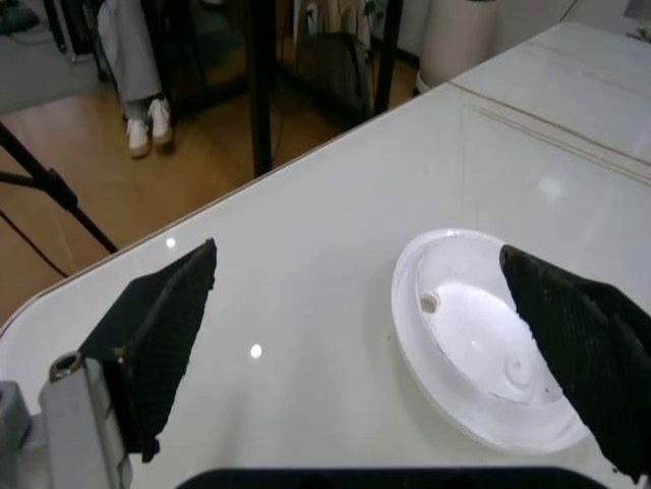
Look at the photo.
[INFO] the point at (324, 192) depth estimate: 23 cm.
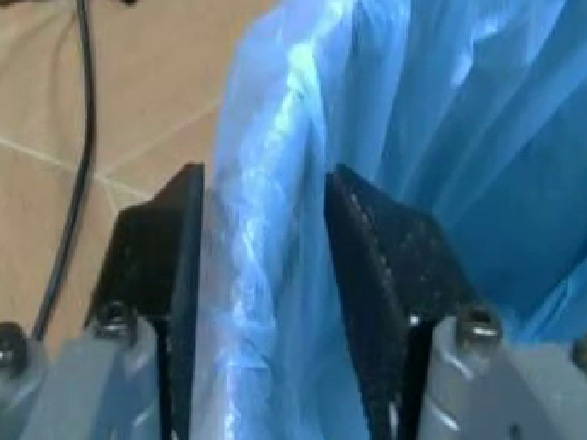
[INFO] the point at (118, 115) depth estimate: 41 cm.
